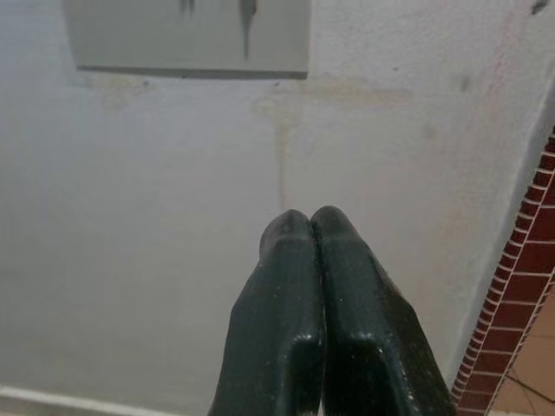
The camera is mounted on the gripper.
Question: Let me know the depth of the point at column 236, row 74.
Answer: 16.1 inches

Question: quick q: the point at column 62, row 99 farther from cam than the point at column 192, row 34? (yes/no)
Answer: Yes

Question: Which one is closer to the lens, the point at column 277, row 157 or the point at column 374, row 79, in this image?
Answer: The point at column 374, row 79

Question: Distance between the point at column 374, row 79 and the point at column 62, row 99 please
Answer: 15.6 inches

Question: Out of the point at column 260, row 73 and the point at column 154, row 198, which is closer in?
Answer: The point at column 260, row 73

